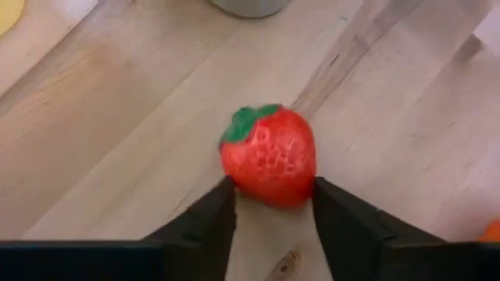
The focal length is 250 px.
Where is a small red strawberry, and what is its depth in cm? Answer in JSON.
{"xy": [269, 157], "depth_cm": 9.7}
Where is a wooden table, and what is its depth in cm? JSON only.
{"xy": [102, 140], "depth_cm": 11.0}
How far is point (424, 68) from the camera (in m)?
0.127
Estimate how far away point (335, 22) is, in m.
0.126
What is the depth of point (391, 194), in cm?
11.9
